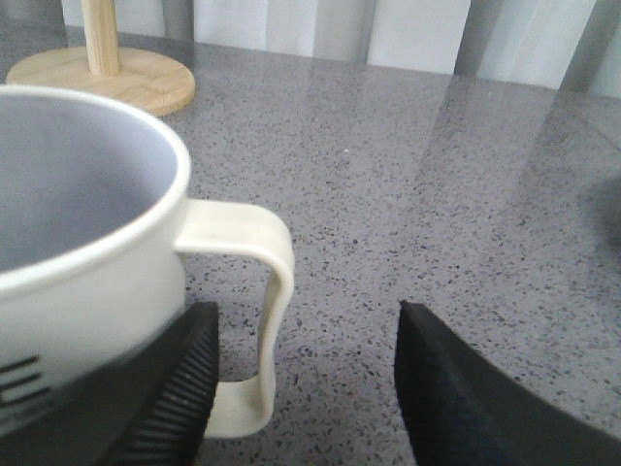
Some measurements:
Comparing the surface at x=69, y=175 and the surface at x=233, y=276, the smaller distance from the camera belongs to the surface at x=69, y=175.
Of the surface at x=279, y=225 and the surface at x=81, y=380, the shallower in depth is the surface at x=81, y=380.
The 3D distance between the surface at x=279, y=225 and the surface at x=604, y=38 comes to 56 cm.
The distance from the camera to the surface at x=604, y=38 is 53 cm.
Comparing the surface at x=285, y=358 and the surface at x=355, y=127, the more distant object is the surface at x=355, y=127.
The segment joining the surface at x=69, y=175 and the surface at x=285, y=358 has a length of 10 cm.
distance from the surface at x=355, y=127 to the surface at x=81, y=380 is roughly 31 cm
